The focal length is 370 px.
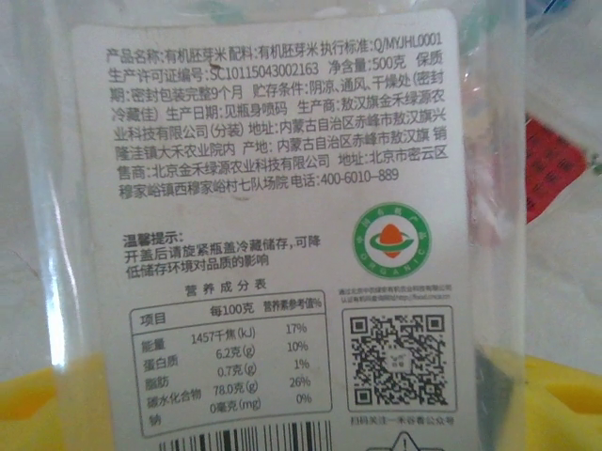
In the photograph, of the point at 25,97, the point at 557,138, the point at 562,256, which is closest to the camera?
the point at 557,138

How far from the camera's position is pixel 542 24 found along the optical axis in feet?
0.876

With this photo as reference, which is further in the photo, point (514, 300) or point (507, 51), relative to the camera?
point (507, 51)

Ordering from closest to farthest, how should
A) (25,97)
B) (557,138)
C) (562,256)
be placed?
1. (557,138)
2. (562,256)
3. (25,97)

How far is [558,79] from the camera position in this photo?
0.860 ft

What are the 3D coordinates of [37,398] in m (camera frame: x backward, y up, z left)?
(-0.073, -0.034, 0.052)

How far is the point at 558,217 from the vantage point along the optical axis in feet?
0.785

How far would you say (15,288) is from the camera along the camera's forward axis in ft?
0.771

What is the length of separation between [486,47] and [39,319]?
361mm

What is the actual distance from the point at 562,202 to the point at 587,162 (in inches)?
2.92

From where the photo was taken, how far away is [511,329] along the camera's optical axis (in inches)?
9.42

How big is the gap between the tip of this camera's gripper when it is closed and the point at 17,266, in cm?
23.4

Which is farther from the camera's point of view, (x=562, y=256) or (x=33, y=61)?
(x=33, y=61)

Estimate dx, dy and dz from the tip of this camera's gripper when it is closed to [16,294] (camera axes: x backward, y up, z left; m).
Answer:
(-0.141, -0.008, 0.181)

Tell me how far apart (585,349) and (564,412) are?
8.32 inches

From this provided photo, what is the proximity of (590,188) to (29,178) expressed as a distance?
38.1cm

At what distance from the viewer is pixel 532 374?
72mm

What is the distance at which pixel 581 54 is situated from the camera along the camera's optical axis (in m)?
0.266

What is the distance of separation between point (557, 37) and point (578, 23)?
2.1 centimetres

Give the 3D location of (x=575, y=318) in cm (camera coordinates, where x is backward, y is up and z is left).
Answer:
(-22.5, -5.7, -17.1)

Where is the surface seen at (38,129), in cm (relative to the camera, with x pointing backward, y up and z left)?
(-26.3, 7.0, 18.6)

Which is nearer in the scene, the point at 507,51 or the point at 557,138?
the point at 557,138

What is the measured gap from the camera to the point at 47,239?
246 millimetres

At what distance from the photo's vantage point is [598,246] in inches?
9.23

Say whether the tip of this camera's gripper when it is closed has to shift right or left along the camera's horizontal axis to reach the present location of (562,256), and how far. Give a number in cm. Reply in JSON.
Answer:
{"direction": "right", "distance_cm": 16.8}

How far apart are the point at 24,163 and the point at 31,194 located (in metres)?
0.025
